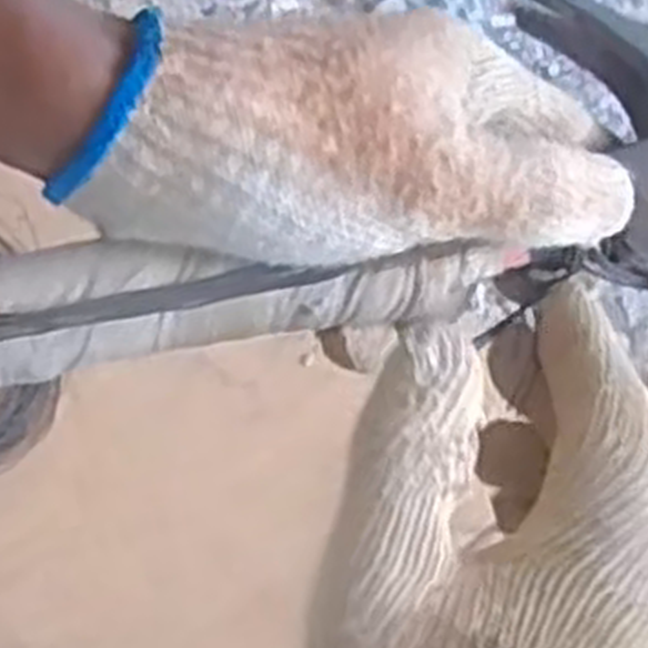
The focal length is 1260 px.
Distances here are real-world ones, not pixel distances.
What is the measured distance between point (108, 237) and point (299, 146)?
2.38 inches

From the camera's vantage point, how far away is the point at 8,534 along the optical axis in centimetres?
66.4

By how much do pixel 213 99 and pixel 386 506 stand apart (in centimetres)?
10.2

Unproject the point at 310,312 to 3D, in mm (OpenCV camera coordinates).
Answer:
(-4, -3, 333)

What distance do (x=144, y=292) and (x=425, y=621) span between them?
0.11 metres

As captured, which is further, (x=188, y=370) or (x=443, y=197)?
(x=188, y=370)

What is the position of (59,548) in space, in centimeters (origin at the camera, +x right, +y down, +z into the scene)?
(-13.8, 11.6, 66.5)

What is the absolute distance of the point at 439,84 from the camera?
0.32 metres

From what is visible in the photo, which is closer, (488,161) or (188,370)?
(488,161)

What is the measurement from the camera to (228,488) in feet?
2.25

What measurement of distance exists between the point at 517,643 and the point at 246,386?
435mm

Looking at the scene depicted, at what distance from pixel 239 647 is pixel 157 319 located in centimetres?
36.6

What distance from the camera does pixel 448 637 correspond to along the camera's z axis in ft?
0.93

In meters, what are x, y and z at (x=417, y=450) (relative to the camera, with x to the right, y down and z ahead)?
(0.020, 0.027, 0.286)

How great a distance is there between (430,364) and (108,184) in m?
0.09

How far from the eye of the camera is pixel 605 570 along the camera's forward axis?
0.29 metres

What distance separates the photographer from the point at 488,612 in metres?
0.29

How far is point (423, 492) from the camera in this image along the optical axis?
0.941 ft

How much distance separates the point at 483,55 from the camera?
12.98 inches

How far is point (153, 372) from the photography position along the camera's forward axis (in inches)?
27.91
